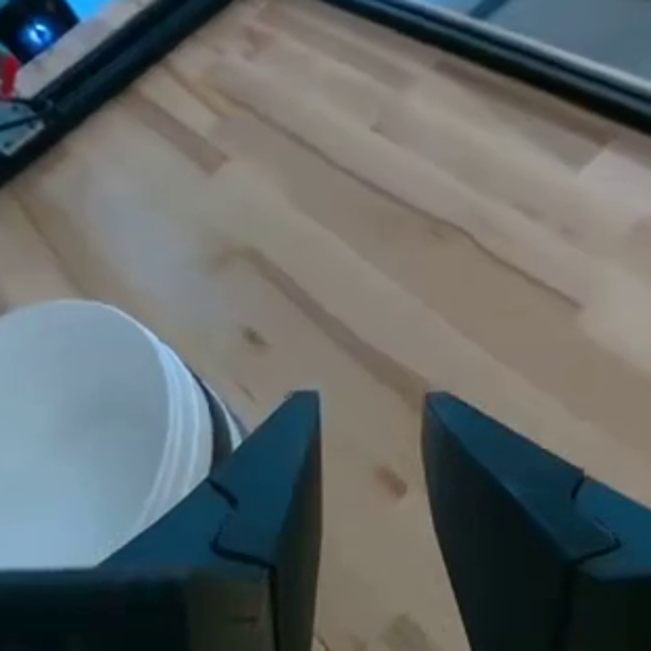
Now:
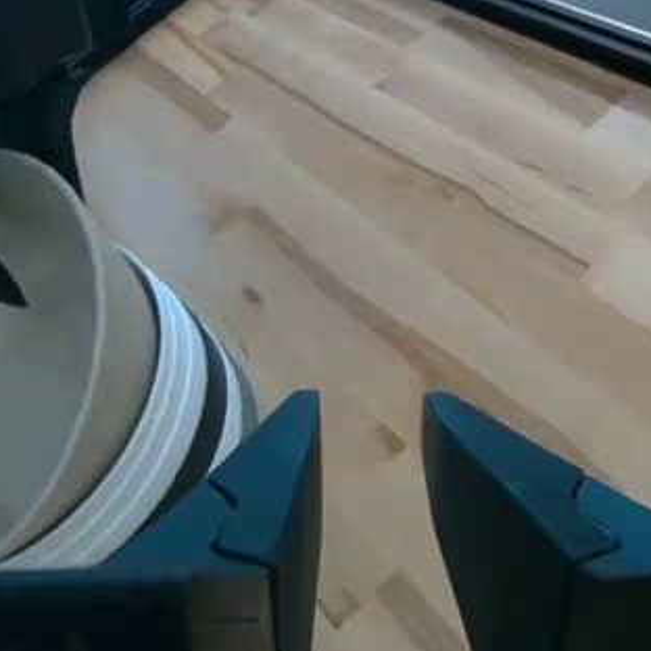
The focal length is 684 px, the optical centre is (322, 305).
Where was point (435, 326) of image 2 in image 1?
[433, 367]
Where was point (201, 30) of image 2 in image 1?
[198, 72]
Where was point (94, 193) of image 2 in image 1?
[94, 234]
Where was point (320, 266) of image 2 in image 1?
[319, 307]
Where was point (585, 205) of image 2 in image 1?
[577, 247]
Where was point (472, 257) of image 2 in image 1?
[469, 298]
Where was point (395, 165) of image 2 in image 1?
[391, 207]
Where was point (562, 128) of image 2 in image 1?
[553, 171]
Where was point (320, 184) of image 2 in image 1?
[318, 226]
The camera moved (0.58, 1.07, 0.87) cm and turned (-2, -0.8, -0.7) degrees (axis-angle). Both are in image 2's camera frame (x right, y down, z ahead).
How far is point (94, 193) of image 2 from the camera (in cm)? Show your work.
Match in image 1: (94, 234)
Lens distortion: small
With the camera's turn undone = (94, 234) rotated by (2, 0.8, 0.7) degrees = (105, 207)
Disparity in y = 207 − 193 = 14 px
Pixels from centre = 207 − 305 = -98 px
Depth = (focal length × move down − pixels from centre × move ahead) / disparity = (684 × 1.07 − (-98) × 0.87) / 14 = (731.88 − (-85.26)) / 14 = 817.14 / 14 = 58.4 cm
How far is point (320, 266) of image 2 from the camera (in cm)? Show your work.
Match in image 1: (319, 307)
Lens distortion: small
With the camera's turn undone = (319, 307) rotated by (2, 0.8, 0.7) degrees = (329, 283)
Disparity in y = 283 − 266 = 17 px
Pixels from centre = 283 − 305 = -22 px
Depth = (focal length × move down − pixels from centre × move ahead) / disparity = (684 × 1.07 − (-22) × 0.87) / 17 = (731.88 − (-19.14)) / 17 = 751.02 / 17 = 44.2 cm
